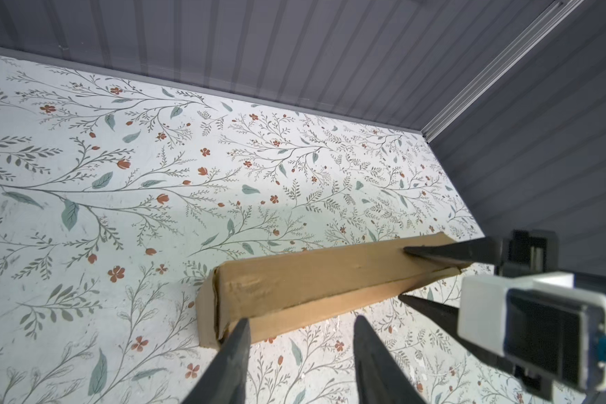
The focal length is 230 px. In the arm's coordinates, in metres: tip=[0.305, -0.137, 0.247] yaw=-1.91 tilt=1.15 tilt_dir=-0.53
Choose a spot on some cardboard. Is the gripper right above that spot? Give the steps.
Cardboard: pixel (288, 291)
Going straight down, the gripper lands at: (220, 367)
Gap right in the picture ≈ 0.015 m
Gap up in the picture ≈ 0.032 m
Picture right, in the arm's axes = (cos(yaw), sin(yaw)) = (cos(-1.91), sin(-1.91)) = (-0.333, -0.943)
Picture up, in the arm's axes = (-sin(yaw), cos(yaw)) = (0.943, -0.333)
Move = gap right × picture right + gap up × picture up = 0.015 × (-0.333, -0.943) + 0.032 × (0.943, -0.333) = (0.025, -0.025) m
New position = tip + move = (0.305, -0.137) + (0.025, -0.025) = (0.330, -0.162) m
Distance to move = √(0.025² + (-0.025)²) = 0.035 m
Lined up (within 0.02 m)? 0.035 ≥ 0.02, so no
